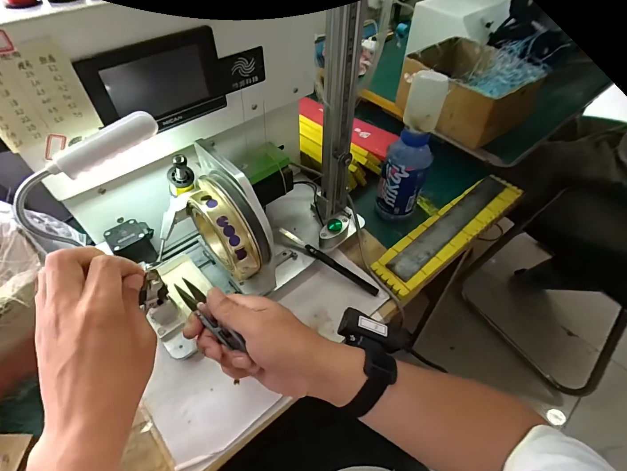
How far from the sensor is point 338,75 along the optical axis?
15.14 inches

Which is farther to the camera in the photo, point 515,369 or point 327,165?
point 515,369

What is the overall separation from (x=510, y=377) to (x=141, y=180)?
1225 mm

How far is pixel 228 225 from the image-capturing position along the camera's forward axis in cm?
33.1

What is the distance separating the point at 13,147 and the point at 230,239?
198 mm

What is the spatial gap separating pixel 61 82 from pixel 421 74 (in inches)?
15.48

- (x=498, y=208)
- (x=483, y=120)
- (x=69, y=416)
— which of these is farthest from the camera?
(x=498, y=208)

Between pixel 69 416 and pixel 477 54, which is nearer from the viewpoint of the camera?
pixel 69 416

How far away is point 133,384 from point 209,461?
0.154 m

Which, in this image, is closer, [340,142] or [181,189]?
[181,189]

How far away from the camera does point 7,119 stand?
27.1 centimetres

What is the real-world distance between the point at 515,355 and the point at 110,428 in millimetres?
1174

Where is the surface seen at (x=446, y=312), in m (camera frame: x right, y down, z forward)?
(0.482, 0.280, 1.201)

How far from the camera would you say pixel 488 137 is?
1.818 feet

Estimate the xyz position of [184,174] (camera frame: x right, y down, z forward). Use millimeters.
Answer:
(-139, -65, 355)

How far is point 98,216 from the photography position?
0.408 m

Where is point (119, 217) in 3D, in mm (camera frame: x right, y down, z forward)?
(-253, -24, 429)

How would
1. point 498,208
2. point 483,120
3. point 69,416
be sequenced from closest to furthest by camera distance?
point 69,416 < point 483,120 < point 498,208

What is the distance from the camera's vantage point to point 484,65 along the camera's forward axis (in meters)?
0.613

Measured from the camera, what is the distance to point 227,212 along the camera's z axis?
33.2 centimetres

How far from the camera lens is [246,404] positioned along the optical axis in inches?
15.57

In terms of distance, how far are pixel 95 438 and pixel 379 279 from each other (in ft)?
1.207

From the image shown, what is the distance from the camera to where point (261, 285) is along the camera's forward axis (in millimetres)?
451
